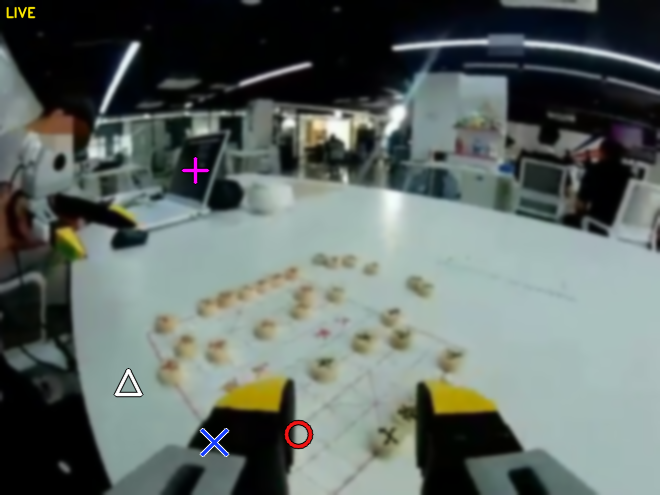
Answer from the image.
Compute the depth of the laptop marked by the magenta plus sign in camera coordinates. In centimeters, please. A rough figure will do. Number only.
90

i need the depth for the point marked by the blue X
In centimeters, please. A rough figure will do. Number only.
6

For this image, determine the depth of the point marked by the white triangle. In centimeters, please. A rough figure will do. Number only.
23

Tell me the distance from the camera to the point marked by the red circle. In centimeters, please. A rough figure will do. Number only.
21

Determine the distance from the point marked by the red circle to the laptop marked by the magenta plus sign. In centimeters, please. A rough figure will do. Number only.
90

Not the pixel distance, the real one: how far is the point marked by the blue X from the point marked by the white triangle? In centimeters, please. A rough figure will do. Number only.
26

